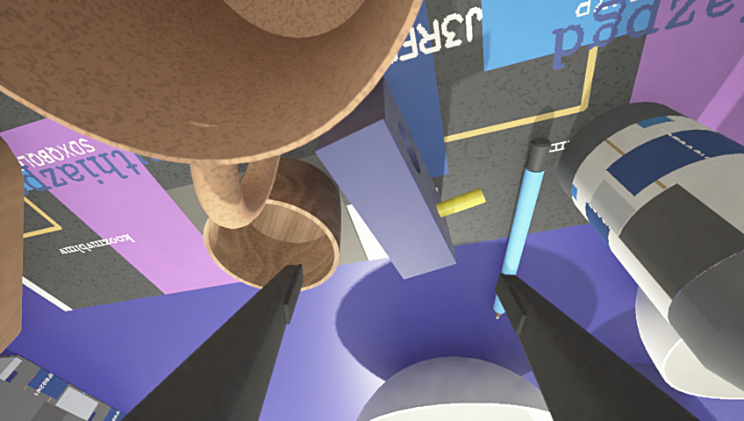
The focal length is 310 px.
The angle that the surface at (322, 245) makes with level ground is 85 deg.
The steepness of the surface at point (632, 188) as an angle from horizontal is 90 deg.
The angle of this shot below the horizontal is 51 deg.
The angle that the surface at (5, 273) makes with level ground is 90 deg.
